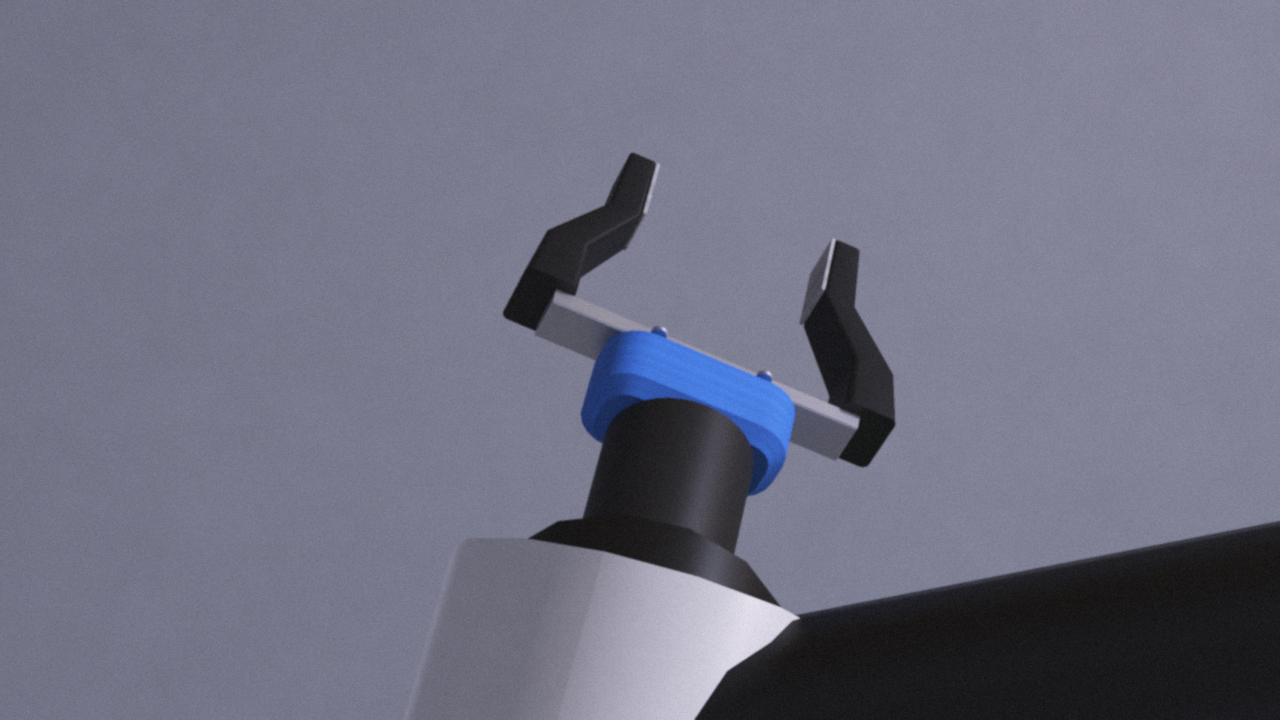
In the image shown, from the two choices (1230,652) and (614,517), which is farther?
(614,517)

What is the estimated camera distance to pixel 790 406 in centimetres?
97.1

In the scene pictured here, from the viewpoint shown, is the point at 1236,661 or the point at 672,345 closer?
the point at 1236,661

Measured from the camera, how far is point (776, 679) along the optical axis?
0.818 meters

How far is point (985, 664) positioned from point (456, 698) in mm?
134

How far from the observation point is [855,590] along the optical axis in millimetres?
2178

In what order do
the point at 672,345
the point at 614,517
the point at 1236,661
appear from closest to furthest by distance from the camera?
1. the point at 1236,661
2. the point at 614,517
3. the point at 672,345

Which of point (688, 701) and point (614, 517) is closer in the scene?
point (688, 701)

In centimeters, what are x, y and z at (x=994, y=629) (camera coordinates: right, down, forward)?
(8.7, 6.6, 80.6)

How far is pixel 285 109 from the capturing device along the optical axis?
7.431 feet

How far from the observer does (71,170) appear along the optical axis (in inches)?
88.72

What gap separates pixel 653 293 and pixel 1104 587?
143.3cm

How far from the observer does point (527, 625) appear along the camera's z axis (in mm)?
827

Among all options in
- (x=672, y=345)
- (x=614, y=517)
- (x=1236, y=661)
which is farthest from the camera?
(x=672, y=345)

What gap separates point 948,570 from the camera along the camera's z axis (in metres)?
2.181

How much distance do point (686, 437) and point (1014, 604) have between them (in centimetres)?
15.0

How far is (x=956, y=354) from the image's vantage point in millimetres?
2220

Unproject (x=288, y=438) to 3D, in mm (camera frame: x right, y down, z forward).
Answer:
(-235, 52, 2204)

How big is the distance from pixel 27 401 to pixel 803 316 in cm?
127.2

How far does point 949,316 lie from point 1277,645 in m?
1.452

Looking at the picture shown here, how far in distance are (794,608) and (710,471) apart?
1.256 meters

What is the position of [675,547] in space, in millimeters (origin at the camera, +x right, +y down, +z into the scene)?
(9, 50, 877)

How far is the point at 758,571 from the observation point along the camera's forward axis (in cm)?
218.1
